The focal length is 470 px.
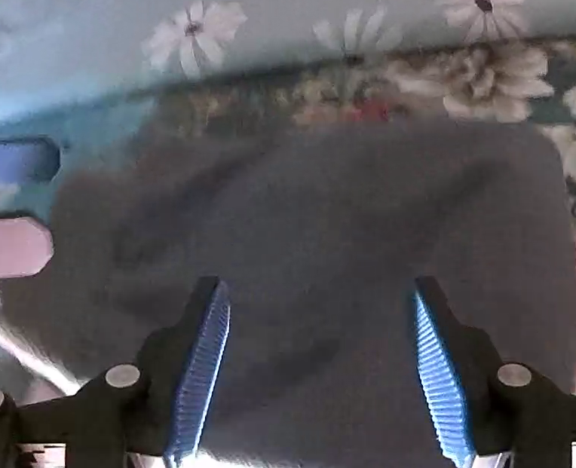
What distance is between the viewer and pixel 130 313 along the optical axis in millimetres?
170

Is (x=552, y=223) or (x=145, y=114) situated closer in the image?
(x=552, y=223)

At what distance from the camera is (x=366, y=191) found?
175mm

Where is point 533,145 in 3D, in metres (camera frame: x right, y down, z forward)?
(0.102, -0.035, 0.171)

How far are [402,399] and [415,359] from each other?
1.4 centimetres

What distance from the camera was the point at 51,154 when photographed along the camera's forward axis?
17.4cm

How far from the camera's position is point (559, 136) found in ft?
1.381

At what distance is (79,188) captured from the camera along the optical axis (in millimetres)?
202

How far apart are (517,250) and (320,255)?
0.071m

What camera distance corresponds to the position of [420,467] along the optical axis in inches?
4.67

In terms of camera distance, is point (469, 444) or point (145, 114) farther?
point (145, 114)

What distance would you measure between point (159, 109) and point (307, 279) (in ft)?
1.886

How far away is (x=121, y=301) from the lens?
17.3cm

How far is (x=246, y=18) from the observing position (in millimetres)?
691

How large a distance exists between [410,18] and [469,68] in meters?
0.108

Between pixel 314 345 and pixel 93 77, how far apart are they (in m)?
0.726

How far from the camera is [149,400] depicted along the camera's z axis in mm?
81

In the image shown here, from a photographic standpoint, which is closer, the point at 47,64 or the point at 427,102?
the point at 427,102

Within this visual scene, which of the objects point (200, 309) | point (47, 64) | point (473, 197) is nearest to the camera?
point (200, 309)

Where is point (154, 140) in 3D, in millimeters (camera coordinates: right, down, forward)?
(-185, -125, 609)

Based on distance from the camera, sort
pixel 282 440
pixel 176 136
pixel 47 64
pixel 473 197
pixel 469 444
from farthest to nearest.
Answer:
pixel 47 64 > pixel 176 136 > pixel 473 197 > pixel 282 440 > pixel 469 444

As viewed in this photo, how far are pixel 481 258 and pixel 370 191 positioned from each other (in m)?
0.049

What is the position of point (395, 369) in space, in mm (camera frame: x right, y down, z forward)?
(33, 44, 141)
